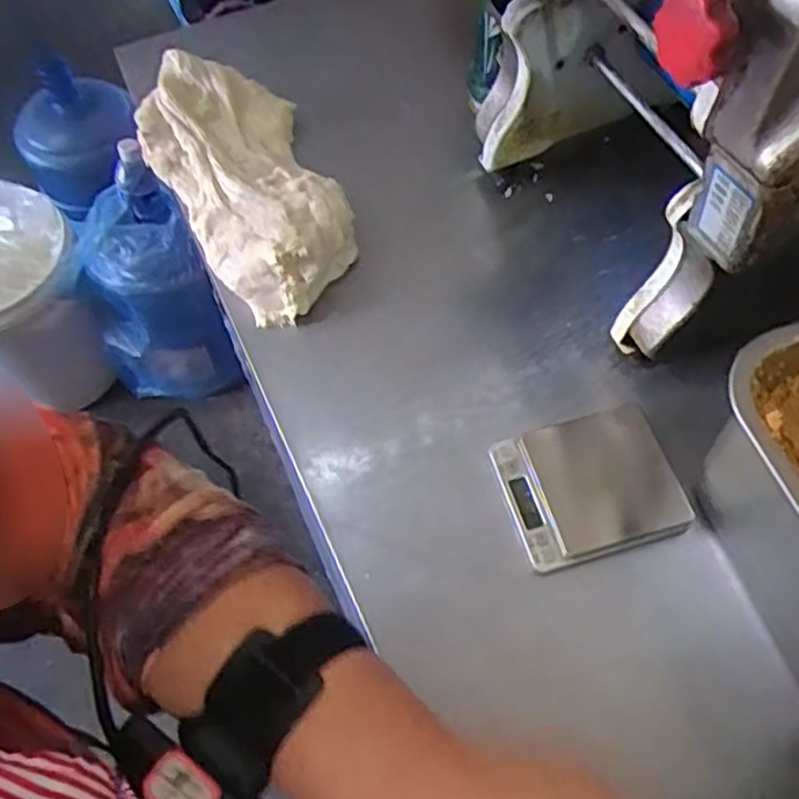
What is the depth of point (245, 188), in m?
0.665
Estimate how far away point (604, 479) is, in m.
0.561
